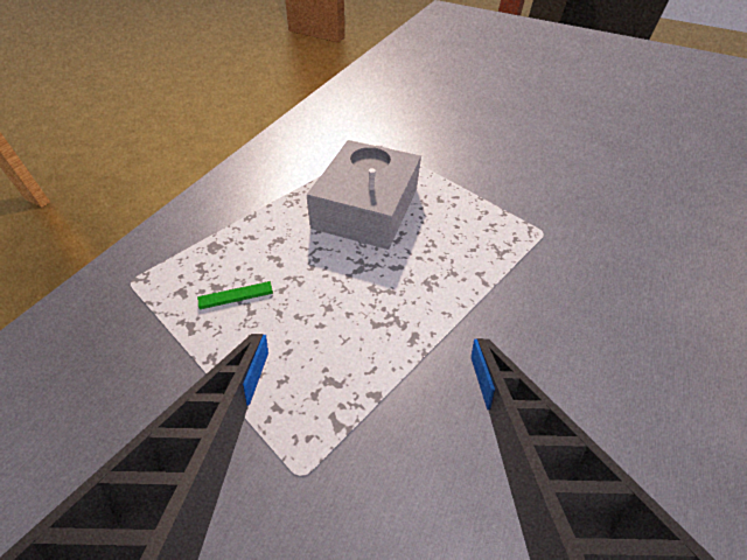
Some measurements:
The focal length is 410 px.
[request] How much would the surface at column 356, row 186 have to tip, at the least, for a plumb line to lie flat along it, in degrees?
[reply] About 90°
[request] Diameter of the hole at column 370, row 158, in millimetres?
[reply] About 47mm
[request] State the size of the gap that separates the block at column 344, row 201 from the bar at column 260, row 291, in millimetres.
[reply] About 87mm
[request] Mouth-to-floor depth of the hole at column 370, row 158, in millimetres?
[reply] About 9mm
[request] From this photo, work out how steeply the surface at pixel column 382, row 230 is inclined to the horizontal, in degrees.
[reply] About 90°
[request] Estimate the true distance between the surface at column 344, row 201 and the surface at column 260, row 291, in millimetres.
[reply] About 123mm
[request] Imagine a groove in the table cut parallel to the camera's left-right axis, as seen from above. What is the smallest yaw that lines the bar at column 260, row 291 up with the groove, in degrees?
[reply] About 18°
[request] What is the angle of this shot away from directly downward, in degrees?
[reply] About 40°
